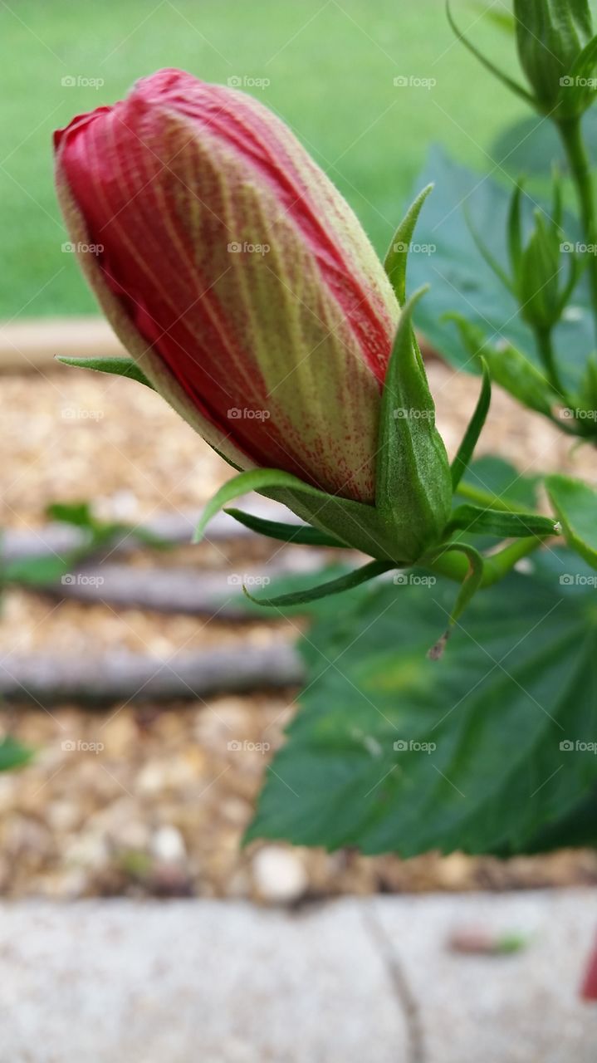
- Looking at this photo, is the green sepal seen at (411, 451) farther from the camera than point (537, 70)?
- nope
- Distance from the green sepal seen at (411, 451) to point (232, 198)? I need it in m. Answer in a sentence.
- My estimate is 0.047 meters.
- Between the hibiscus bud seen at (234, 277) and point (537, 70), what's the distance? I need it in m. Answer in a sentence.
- They're about 0.100 meters apart.
